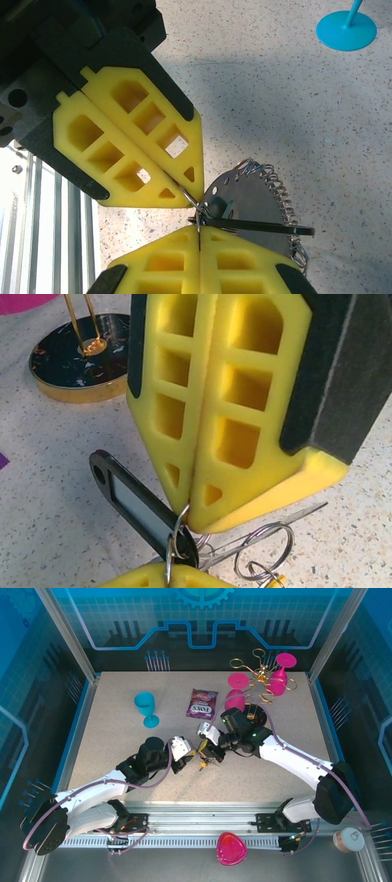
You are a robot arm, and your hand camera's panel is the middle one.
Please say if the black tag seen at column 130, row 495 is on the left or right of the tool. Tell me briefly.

Left!

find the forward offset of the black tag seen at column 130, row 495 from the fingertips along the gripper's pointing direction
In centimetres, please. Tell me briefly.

Roughly 2.3 cm ahead of the tips.

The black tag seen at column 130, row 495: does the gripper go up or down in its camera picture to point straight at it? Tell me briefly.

Needs to go up.

